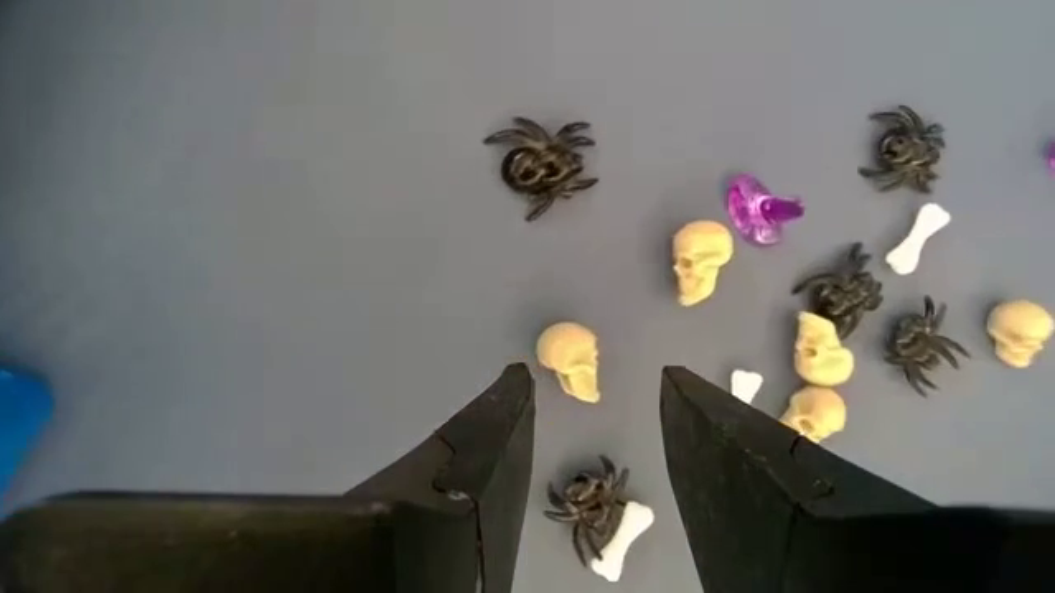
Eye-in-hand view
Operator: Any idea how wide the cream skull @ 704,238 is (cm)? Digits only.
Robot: 1.4
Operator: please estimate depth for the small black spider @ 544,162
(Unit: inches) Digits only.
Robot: 5.8
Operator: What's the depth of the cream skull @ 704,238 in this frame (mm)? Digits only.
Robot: 149
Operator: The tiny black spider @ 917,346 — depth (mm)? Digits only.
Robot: 180
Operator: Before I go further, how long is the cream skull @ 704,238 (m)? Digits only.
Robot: 0.022
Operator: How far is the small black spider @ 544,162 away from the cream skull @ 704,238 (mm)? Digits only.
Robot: 49
